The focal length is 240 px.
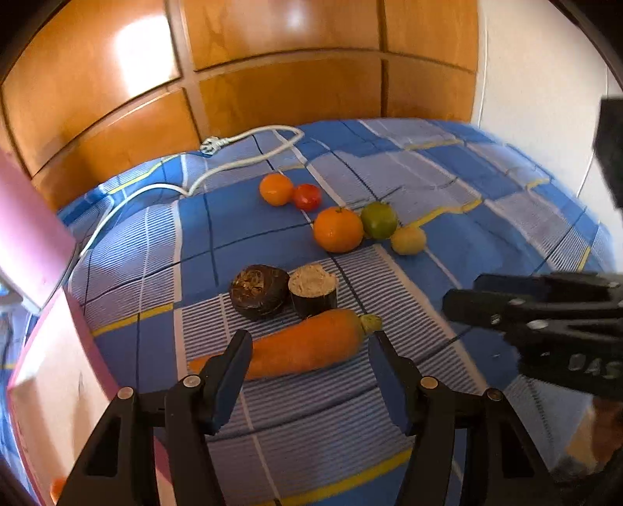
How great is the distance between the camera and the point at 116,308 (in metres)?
0.167

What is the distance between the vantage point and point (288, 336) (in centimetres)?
12.4

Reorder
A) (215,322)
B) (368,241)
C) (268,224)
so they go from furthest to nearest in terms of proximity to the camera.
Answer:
(268,224)
(368,241)
(215,322)

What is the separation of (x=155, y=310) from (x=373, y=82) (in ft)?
1.777

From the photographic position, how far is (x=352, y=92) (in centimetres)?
37.9

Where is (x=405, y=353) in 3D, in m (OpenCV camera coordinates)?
(0.059, 0.050, 0.132)

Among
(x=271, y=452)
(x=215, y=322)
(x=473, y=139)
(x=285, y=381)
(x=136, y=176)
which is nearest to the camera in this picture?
(x=271, y=452)

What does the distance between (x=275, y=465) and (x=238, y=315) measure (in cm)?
10.3

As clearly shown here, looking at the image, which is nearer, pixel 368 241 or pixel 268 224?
pixel 368 241

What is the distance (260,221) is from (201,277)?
3.16 inches

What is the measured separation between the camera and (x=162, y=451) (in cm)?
9.1

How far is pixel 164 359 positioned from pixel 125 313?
0.233 ft

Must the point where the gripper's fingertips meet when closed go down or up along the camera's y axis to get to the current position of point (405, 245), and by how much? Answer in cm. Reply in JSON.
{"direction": "up", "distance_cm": 5.5}

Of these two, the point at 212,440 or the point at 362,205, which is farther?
the point at 362,205

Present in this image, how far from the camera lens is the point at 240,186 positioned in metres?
0.262

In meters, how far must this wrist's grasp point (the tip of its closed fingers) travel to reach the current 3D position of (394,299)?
0.069

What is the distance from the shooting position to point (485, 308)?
0.298ft

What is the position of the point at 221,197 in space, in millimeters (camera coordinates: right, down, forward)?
(-100, -84, 249)

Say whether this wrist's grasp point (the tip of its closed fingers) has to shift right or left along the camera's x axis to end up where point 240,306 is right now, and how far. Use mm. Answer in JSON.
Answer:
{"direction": "left", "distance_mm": 44}

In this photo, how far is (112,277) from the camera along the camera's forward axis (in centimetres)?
19.2

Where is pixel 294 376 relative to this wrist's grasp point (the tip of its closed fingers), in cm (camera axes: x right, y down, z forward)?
(-0.8, 2.6, 0.0)

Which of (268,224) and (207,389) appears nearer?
(207,389)

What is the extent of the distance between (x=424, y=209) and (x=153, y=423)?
10.33 inches

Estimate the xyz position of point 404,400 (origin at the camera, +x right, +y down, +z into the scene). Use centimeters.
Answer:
(3.1, 4.2, 6.6)

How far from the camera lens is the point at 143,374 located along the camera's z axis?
130 millimetres

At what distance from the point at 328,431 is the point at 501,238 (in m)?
0.237

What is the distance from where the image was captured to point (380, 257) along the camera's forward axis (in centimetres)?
18.8
